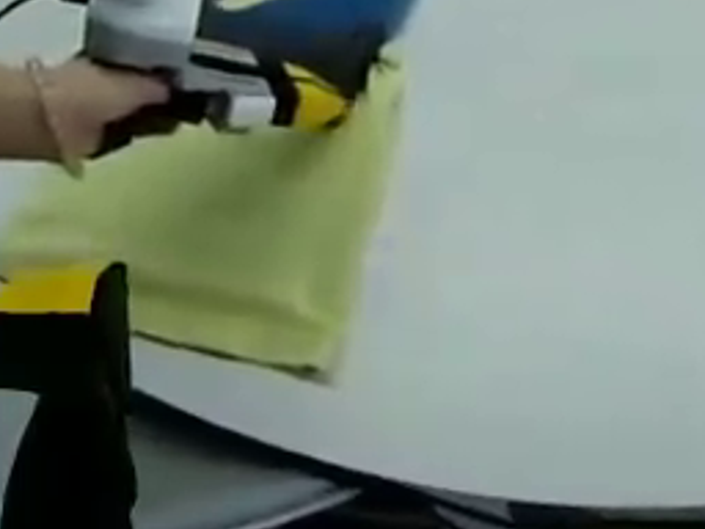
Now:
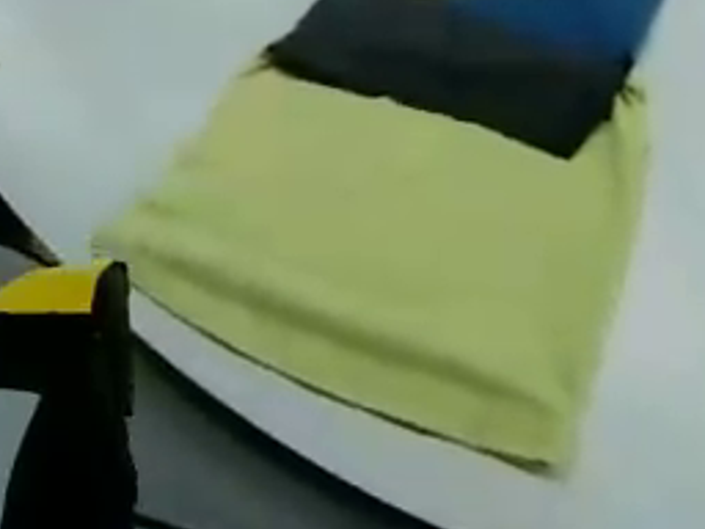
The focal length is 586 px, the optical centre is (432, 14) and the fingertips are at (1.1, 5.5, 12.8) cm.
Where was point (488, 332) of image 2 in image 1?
[272, 270]
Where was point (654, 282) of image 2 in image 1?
[402, 215]
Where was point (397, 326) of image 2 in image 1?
[208, 277]
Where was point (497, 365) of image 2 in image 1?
[280, 297]
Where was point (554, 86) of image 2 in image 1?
[324, 68]
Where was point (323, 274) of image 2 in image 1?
[157, 245]
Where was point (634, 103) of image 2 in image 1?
[387, 71]
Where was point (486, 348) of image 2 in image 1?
[271, 283]
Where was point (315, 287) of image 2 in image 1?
[154, 259]
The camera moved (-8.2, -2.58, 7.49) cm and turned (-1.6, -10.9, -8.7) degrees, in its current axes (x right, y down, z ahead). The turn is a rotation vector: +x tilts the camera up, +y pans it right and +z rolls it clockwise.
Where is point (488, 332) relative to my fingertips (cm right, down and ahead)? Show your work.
Match in image 1: (272, 270)
Lens distortion: too large to triangulate
Estimated depth ≈ 26.0 cm
Right of the camera ≈ 2.8 cm
Down from the camera ≈ 15.8 cm
Offset = (right, down, depth) − fingertips = (2.8, 15.8, 26.0) − (1.1, 5.5, 12.8) = (1.7, 10.3, 13.2) cm
Is that point where the fingertips would close? no
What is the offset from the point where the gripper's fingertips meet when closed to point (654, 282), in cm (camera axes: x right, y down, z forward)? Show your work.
Match in image 1: (402, 215)
Lens distortion: too large to triangulate
Estimated depth ≈ 25.8 cm
Right of the camera ≈ 11.2 cm
Down from the camera ≈ 13.5 cm
Offset = (right, down, depth) − fingertips = (11.2, 13.5, 25.8) − (1.1, 5.5, 12.8) = (10.1, 8.0, 13.0) cm
Is that point where the fingertips would close? no
